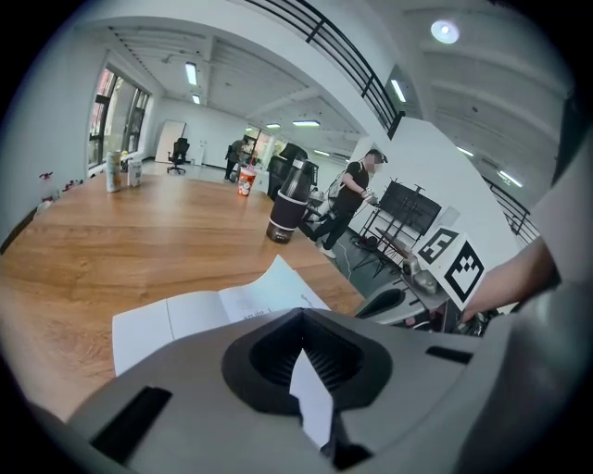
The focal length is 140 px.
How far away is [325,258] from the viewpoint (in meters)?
0.47

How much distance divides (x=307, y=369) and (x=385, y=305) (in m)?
0.15

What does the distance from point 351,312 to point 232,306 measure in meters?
0.26

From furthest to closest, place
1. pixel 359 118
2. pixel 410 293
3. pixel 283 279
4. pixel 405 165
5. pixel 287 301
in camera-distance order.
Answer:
1. pixel 405 165
2. pixel 359 118
3. pixel 283 279
4. pixel 287 301
5. pixel 410 293

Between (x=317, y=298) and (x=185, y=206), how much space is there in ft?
1.60

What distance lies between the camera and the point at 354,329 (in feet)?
0.22

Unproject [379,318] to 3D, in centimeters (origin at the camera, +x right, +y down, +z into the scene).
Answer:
(10.0, 10.1, 15.0)

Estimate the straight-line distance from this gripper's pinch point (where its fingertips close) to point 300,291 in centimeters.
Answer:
18.2

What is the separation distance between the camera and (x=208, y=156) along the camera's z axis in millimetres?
4631

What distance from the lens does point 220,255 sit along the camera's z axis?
0.29 meters

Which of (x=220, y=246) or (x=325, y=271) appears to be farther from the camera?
(x=325, y=271)

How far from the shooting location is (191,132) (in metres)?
3.71

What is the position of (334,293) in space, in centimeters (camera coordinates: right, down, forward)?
(8.7, 13.7, 33.3)

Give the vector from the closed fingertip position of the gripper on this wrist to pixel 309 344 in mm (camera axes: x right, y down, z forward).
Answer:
(-1, 24, -22)

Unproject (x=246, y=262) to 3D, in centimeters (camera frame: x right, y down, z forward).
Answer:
(-12.4, 5.2, 30.6)

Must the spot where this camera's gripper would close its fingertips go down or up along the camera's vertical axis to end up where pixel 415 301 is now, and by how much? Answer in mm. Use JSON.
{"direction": "down", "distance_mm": 22}

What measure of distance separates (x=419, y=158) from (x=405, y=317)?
3.96 m

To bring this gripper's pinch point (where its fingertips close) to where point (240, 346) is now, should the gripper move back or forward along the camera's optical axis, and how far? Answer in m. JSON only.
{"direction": "back", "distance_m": 0.060}

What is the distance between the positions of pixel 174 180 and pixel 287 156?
1135 mm

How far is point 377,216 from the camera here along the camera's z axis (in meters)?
3.03

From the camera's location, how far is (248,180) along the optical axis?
2.081ft

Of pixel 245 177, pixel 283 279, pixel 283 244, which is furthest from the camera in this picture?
pixel 245 177

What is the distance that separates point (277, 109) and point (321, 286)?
486.3 centimetres

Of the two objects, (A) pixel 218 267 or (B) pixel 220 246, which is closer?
(A) pixel 218 267

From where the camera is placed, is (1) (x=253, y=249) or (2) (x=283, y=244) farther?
(2) (x=283, y=244)

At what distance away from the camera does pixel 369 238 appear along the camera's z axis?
302.8 centimetres

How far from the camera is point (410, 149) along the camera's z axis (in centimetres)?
251.1
